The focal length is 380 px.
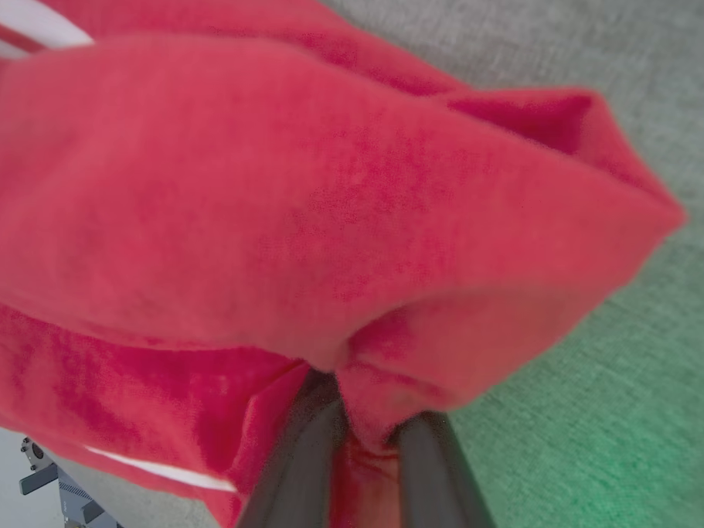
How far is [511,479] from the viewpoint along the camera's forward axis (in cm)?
9.1

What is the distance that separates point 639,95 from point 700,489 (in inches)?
3.31

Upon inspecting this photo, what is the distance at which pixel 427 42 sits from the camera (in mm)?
82

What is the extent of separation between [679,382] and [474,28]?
8.5cm

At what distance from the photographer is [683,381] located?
0.08 meters

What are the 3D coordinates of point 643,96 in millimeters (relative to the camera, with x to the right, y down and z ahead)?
(56, -32, 72)

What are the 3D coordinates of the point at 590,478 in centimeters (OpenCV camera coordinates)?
(5.5, 4.9, 8.5)

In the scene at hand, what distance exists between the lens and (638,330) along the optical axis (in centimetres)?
7.7

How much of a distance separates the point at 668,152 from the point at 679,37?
0.85 inches

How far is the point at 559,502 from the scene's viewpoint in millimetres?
88

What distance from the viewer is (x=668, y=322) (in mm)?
75

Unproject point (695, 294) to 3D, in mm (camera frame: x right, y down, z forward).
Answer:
(68, 6, 73)

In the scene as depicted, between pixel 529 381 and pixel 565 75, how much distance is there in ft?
0.21

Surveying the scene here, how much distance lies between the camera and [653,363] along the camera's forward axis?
0.08 metres

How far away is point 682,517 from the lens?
0.262ft

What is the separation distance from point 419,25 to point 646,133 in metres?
0.05

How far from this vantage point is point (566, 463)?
0.09m

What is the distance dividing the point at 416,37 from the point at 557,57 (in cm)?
2.9
